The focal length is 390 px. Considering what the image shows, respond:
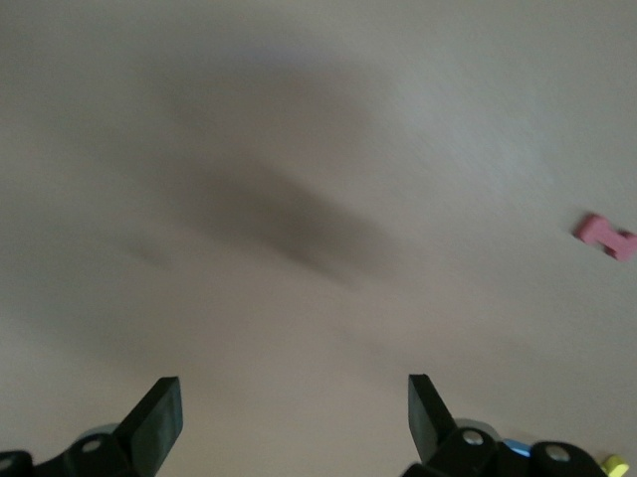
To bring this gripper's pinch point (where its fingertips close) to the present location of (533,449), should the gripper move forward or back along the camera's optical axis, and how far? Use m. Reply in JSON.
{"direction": "back", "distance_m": 0.066}

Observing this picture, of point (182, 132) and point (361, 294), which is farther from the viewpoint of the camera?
point (361, 294)

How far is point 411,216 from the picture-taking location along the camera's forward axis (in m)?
0.239

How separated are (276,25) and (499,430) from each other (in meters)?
0.320

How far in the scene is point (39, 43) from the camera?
0.703 feet

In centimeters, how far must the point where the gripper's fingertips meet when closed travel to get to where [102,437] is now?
7.7

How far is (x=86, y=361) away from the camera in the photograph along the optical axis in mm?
291

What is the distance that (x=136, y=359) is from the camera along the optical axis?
28.8 centimetres

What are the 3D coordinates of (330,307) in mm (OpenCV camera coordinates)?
(7, 46, 264)

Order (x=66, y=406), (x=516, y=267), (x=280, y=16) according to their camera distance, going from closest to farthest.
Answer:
(x=280, y=16)
(x=516, y=267)
(x=66, y=406)

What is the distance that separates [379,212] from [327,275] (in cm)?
5.4

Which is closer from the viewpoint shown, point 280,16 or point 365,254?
point 280,16

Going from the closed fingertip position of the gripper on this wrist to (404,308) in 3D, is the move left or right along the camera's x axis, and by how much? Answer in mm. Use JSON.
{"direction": "right", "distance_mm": 68}

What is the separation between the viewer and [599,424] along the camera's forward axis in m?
0.286

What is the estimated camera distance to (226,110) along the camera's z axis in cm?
22.2

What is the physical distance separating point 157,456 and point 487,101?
0.745 ft

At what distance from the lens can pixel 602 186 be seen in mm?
227

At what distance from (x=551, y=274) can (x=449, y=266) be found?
67 millimetres

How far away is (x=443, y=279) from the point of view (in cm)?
25.3

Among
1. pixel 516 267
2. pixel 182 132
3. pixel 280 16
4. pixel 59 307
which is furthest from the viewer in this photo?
pixel 59 307

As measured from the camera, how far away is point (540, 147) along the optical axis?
0.221m

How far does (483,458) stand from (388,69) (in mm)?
188

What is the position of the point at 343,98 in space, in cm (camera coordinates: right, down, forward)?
(1.3, -8.0, 21.7)

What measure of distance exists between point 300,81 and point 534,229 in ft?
0.552

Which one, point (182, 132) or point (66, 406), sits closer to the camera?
point (182, 132)

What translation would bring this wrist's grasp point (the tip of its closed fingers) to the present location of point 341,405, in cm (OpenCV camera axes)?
(2.7, 6.7, 12.9)

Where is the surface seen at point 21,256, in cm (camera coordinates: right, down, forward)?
(-20.6, 1.2, 26.2)
